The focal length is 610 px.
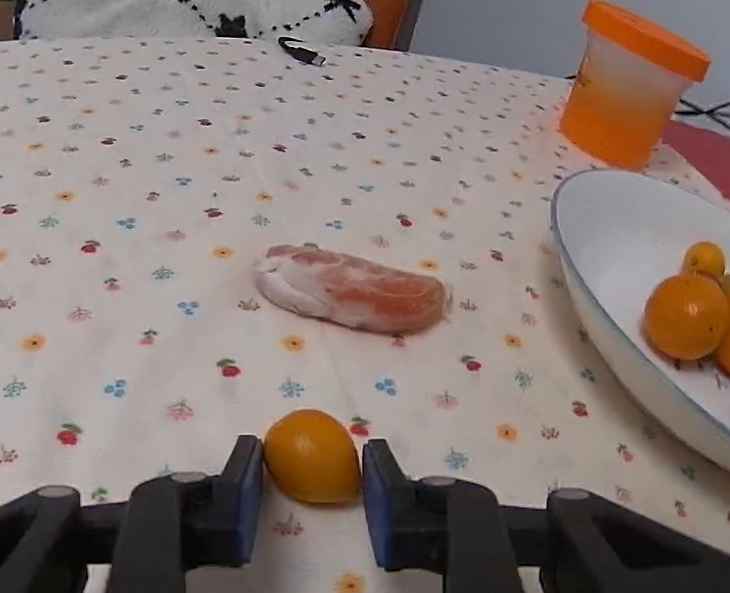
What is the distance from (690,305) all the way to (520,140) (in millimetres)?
201

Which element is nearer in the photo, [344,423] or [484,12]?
[344,423]

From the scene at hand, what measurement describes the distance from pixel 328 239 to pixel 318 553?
0.459 feet

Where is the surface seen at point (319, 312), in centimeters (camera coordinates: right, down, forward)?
(-1.6, 0.6, 21.5)

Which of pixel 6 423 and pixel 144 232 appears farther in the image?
pixel 144 232

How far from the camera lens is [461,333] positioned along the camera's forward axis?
23.6 cm

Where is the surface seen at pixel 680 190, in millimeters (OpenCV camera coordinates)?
(186, -62, 321)

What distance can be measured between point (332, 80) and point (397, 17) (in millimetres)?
435

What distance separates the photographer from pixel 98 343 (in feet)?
0.61

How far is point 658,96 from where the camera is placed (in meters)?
0.39

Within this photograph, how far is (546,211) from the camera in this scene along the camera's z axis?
0.33 metres

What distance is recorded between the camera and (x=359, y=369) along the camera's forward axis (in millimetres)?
208

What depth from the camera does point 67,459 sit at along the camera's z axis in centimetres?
15.2

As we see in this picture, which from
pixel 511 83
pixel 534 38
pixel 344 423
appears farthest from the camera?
pixel 534 38

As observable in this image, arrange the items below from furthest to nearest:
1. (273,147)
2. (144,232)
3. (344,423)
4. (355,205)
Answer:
(273,147) → (355,205) → (144,232) → (344,423)

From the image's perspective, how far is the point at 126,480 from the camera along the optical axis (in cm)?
15.3

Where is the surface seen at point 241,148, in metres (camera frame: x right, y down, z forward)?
(-0.063, -0.076, 0.304)

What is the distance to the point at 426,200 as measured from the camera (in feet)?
1.00

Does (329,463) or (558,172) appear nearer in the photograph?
(329,463)

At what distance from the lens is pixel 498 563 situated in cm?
7.7

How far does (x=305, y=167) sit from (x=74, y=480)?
19.9 cm

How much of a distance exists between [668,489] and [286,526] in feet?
0.47

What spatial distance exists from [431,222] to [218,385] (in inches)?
5.76
